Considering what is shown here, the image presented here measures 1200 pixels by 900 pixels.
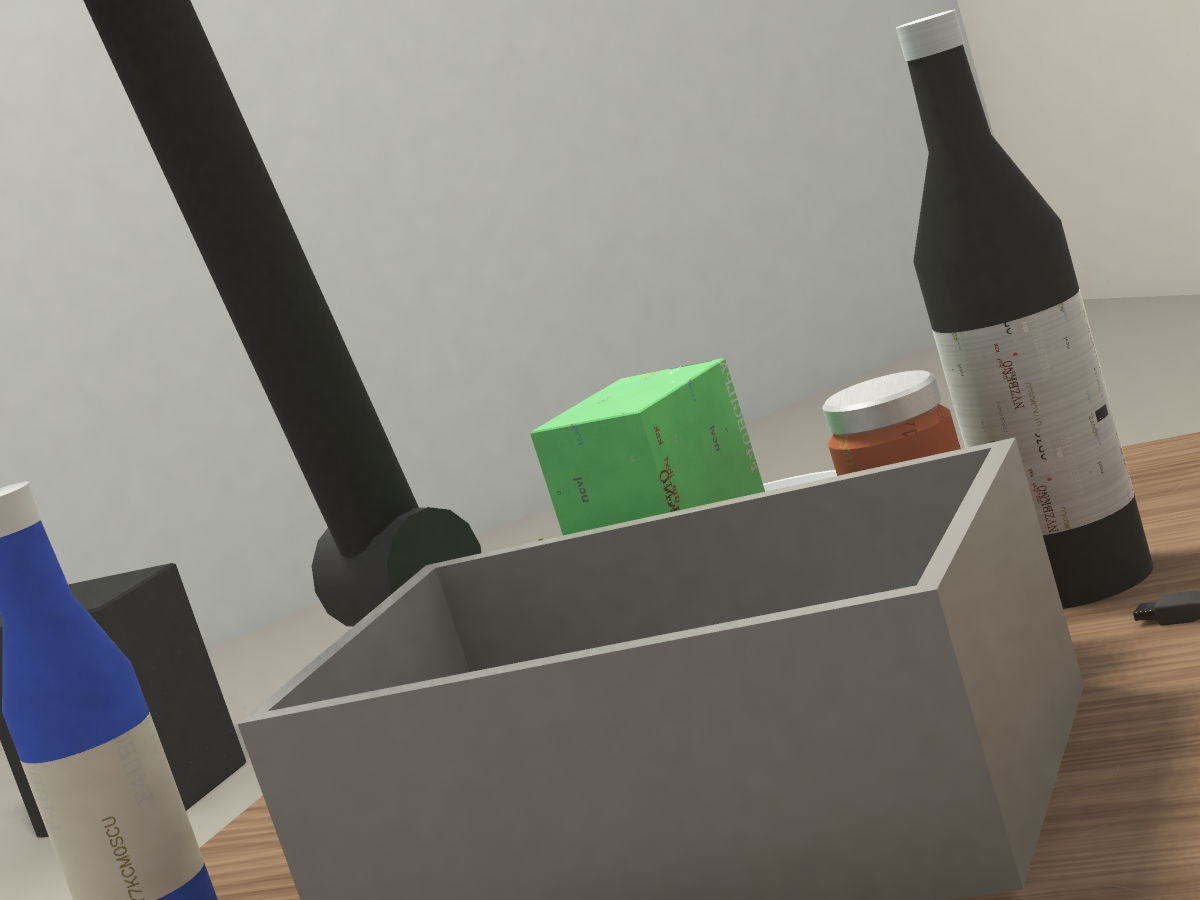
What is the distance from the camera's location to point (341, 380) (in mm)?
1154

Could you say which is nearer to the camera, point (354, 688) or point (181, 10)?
point (354, 688)

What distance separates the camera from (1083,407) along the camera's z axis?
1.074 metres

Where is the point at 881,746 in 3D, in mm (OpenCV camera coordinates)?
(104, 110, 802)

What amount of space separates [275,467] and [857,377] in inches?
56.75

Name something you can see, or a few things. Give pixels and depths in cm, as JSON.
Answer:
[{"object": "plug", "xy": [1171, 608], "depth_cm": 101.9}]

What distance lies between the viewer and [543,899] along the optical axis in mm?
868

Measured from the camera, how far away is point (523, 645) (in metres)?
1.057

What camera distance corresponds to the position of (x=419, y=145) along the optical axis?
15.059ft

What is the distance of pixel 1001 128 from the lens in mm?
5226

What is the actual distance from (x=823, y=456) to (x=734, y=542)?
3.430 meters

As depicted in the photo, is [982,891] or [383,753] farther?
[383,753]

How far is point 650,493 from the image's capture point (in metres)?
1.038

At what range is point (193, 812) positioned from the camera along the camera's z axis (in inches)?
132.43

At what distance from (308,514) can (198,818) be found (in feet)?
4.129

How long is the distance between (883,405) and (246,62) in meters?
3.597

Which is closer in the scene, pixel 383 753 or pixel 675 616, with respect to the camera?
pixel 383 753

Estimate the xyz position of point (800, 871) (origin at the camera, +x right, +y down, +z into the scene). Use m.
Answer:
(0.077, 0.161, 0.828)
